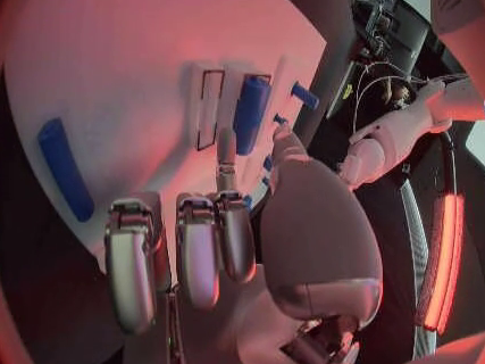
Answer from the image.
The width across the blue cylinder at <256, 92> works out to 0.024 m.
